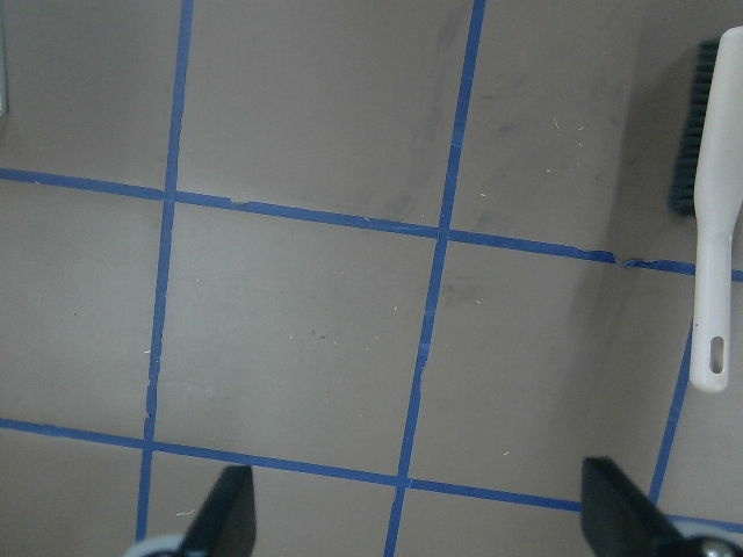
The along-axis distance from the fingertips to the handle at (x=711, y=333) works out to 24.3 centimetres.
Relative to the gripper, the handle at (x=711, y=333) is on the right.
